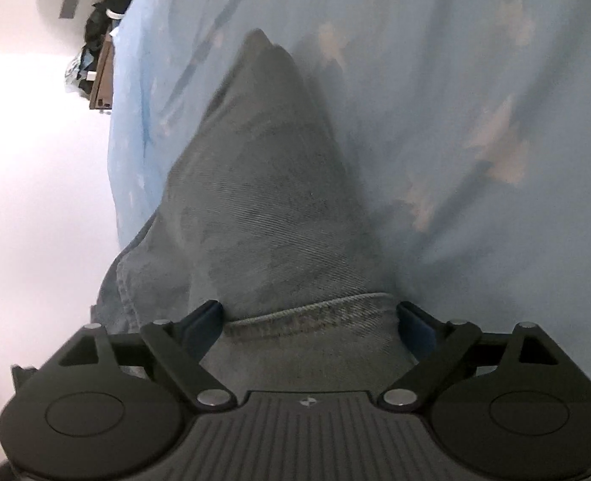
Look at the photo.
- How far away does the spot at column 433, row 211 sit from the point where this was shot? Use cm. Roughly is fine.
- 12 cm
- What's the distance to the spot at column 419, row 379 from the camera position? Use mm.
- 65 mm
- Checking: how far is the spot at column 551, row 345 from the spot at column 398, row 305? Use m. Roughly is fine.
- 0.06 m
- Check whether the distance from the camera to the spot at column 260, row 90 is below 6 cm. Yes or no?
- no
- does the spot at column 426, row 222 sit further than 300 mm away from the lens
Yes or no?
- no
